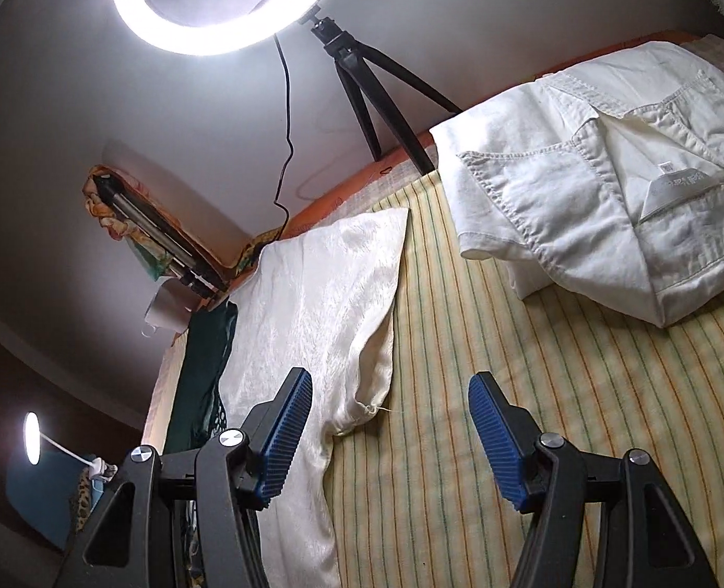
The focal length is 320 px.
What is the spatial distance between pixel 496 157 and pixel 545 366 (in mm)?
119

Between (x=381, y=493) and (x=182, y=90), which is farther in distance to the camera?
(x=182, y=90)

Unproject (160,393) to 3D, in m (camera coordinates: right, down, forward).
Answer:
(-0.425, 0.206, 0.556)

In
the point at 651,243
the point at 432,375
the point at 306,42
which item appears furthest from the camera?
the point at 306,42

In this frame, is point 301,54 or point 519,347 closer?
point 519,347

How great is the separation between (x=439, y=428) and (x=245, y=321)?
0.294m

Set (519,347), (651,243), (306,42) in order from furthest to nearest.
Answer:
(306,42)
(519,347)
(651,243)

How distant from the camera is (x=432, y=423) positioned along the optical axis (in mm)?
159

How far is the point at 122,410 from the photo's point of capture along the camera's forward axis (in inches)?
53.62

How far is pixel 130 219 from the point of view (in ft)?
1.357

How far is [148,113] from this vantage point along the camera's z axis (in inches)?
13.09

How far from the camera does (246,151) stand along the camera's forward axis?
39.9cm

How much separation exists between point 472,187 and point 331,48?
0.234 metres

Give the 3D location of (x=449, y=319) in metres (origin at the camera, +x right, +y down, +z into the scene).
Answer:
(0.053, 0.015, 0.189)

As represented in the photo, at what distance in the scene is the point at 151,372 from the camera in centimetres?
97.9

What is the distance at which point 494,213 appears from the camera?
0.479ft

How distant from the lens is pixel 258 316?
0.359 m

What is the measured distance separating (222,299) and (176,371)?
17.4 cm

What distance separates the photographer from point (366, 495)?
158 mm

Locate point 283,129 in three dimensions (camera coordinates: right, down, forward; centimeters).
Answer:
(-10.5, -21.5, 37.6)

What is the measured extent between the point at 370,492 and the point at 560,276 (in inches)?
5.95

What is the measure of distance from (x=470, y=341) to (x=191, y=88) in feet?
1.434

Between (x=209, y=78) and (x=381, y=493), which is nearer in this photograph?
(x=381, y=493)
